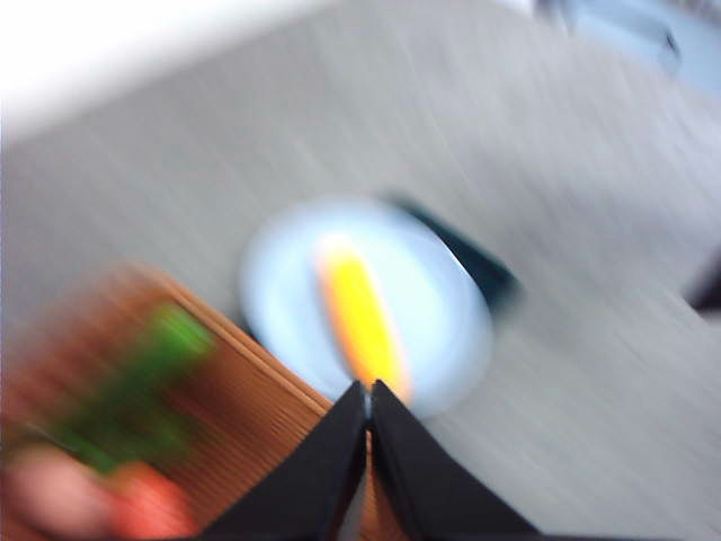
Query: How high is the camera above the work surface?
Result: roughly 39.6 cm
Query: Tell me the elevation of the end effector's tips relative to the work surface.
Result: roughly 28.1 cm
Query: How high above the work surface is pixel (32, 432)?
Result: roughly 4.5 cm
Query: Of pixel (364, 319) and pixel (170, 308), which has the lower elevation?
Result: pixel (364, 319)
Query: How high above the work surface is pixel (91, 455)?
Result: roughly 3.7 cm
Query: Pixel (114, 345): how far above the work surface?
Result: roughly 4.6 cm
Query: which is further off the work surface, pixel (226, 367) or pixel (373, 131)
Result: pixel (226, 367)
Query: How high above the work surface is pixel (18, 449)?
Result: roughly 4.7 cm
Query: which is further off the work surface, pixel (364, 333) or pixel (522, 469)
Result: pixel (364, 333)
